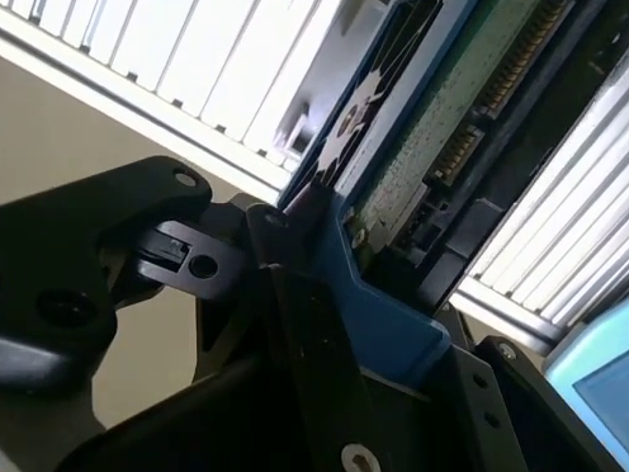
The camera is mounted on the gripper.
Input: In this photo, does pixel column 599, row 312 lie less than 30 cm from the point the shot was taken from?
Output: nope
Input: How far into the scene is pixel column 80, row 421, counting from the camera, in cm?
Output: 6.5 cm
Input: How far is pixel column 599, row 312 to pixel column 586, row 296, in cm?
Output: 2.6 cm
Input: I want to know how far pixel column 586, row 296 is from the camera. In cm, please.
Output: 48.8 cm
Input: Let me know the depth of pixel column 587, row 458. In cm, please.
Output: 9.2 cm
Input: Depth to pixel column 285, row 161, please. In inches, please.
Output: 17.6 in
